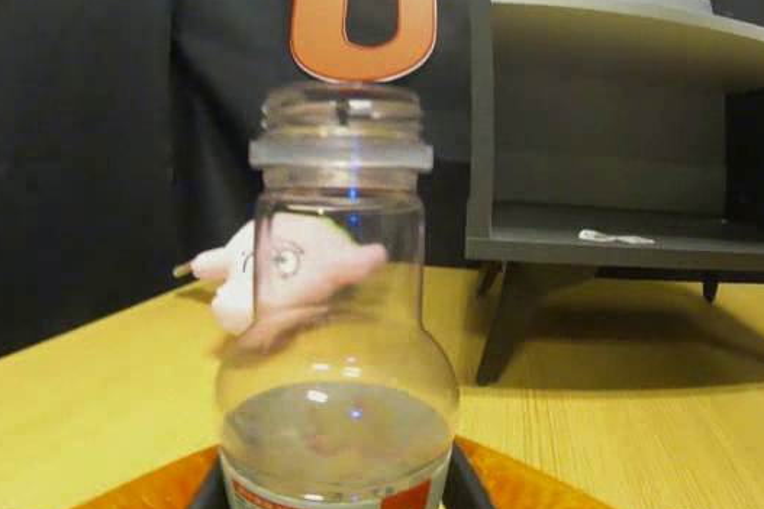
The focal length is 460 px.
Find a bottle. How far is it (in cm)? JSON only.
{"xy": [334, 385], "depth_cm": 8.8}
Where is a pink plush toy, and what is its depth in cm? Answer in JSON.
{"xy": [321, 261], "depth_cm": 9.2}
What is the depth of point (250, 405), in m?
0.090
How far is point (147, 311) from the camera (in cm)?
46.3
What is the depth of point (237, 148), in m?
0.798
